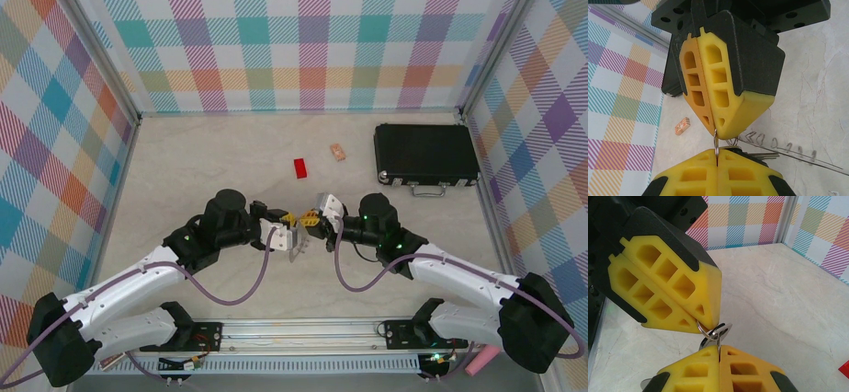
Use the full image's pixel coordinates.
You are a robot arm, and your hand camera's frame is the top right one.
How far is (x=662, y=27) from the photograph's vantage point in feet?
0.396

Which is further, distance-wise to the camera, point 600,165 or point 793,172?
point 600,165

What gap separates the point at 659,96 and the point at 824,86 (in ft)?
2.118

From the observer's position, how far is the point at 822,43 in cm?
28.4

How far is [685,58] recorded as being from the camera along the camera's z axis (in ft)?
0.323

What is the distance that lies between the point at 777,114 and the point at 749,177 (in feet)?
0.831

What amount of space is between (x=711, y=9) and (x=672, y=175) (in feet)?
0.256

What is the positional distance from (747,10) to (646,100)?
0.673 meters

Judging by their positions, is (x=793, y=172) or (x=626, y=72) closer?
(x=793, y=172)

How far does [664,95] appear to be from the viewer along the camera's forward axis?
27.18 inches

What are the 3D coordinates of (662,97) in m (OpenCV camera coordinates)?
(-0.250, -0.003, 0.739)

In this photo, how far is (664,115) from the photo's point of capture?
0.634 meters

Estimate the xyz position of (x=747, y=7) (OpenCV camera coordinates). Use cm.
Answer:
(1.8, -5.2, 9.1)

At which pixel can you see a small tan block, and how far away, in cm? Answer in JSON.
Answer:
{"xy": [682, 126], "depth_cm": 49.0}

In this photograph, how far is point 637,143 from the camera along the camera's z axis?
60.1 cm

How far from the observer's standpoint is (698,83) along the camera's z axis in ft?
0.342

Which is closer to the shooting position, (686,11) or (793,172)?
(686,11)

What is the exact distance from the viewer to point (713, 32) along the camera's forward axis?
7.9cm
